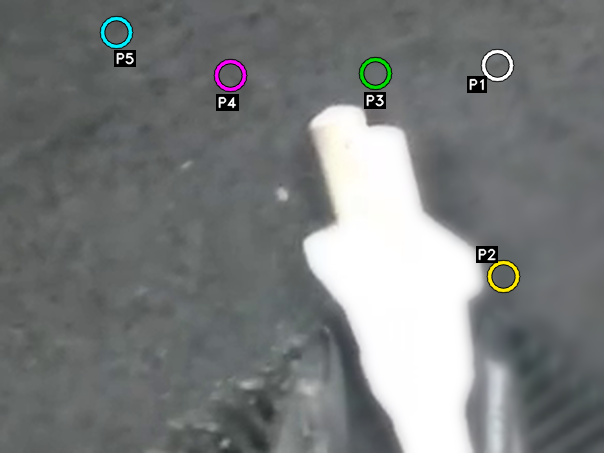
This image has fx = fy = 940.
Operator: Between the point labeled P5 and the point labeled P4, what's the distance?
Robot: 13 millimeters
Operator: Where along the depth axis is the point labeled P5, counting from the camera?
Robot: 108 millimeters
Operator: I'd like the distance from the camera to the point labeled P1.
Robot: 111 millimeters
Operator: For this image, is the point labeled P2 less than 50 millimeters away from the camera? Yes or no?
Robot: no
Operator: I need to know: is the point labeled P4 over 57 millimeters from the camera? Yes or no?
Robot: yes
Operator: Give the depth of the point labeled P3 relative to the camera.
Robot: 111 millimeters
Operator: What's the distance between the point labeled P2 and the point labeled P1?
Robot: 28 millimeters
